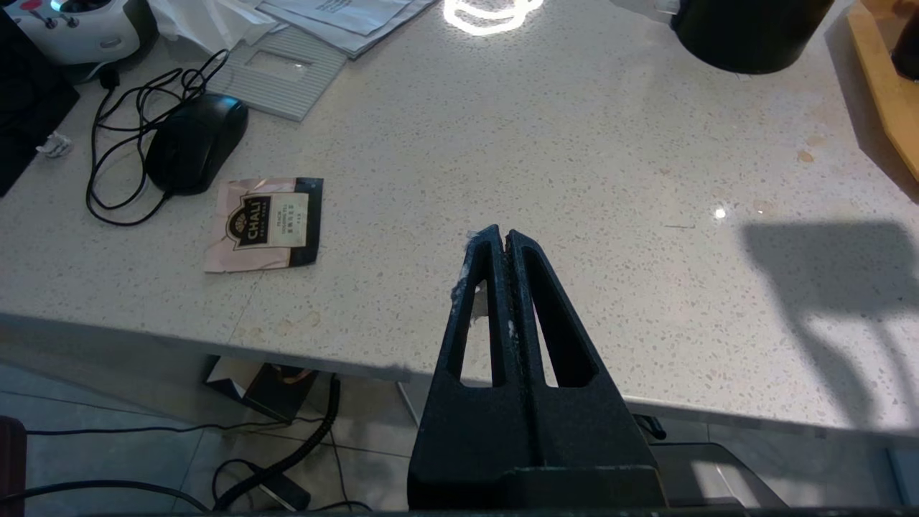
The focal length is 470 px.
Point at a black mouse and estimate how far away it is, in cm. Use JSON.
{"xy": [199, 133], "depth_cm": 41.1}
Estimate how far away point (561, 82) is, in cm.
47.9
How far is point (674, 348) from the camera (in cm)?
34.2
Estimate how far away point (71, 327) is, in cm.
36.2
